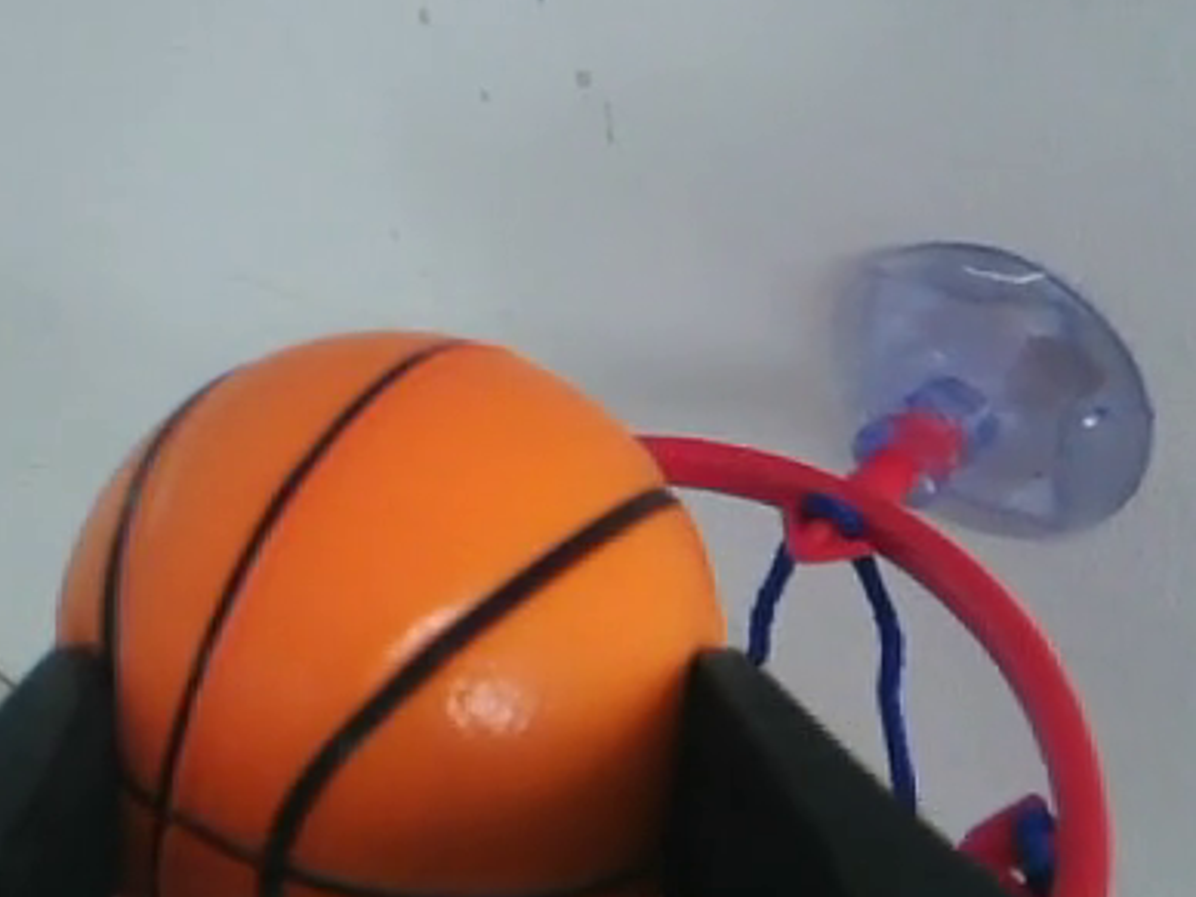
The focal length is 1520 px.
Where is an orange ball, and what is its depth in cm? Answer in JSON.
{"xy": [396, 596], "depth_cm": 10.6}
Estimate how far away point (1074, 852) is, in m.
0.141
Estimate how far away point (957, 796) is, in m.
0.220
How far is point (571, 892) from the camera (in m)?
0.111
